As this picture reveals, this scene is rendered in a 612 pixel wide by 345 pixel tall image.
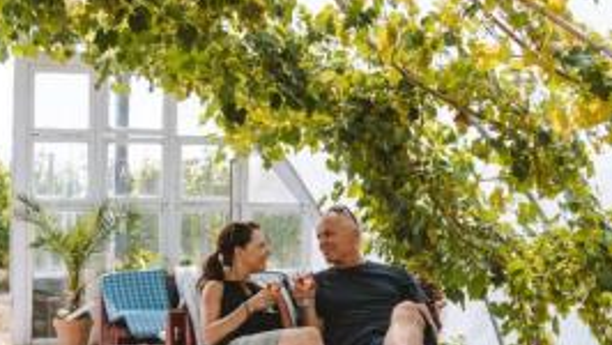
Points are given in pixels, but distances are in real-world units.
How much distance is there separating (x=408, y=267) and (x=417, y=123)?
830mm

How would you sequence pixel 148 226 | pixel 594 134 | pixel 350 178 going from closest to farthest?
pixel 594 134 < pixel 350 178 < pixel 148 226

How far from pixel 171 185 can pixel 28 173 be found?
1.41m

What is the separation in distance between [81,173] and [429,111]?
6.68 m

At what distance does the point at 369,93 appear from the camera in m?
6.85

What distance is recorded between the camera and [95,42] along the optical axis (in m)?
6.68

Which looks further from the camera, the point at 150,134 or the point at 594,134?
the point at 150,134

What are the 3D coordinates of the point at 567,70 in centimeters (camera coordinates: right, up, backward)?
(101, 40, -508)

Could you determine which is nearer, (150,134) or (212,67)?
(212,67)

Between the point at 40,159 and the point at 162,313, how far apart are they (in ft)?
9.64

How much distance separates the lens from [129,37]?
253 inches

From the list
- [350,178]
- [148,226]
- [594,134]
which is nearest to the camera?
[594,134]

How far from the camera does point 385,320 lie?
6.54 meters

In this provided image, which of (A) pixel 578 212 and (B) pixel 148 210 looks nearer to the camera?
(A) pixel 578 212

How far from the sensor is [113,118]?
13.1 m

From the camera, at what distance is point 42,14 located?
6678 millimetres

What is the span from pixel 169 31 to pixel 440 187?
165 centimetres

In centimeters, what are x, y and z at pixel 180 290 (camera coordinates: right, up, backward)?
(-70, -66, -729)

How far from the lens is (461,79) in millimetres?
6091

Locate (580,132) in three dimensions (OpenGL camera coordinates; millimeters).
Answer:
(1309, 192, -6225)

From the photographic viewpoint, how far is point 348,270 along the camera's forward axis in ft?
22.0

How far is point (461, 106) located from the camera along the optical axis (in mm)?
6194

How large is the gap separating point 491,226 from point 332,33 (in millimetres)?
1304
